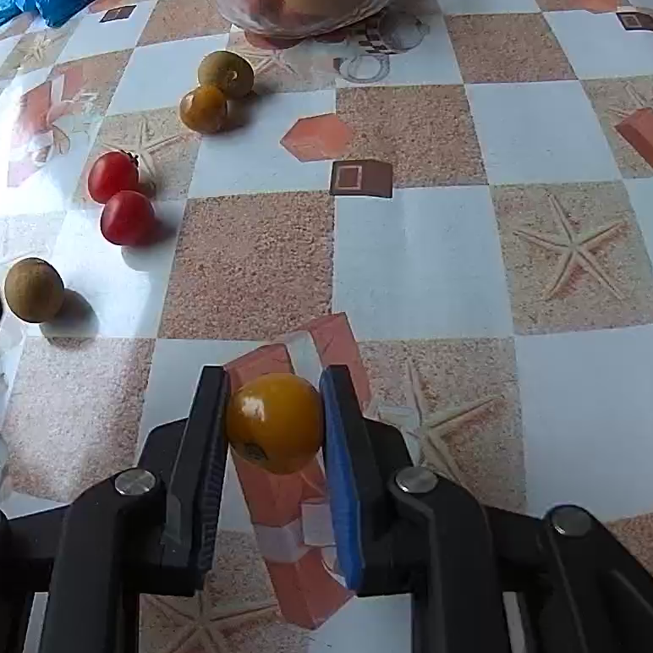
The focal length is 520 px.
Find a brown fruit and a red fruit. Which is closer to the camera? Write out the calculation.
Brown fruit: pixel (201, 104), depth: about 23.2 cm
Red fruit: pixel (126, 219), depth: about 20.4 cm
Compare the depths: 20.4 < 23.2
Closer to the camera: red fruit
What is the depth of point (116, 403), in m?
0.176
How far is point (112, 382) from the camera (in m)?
0.181
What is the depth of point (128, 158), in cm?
22.5
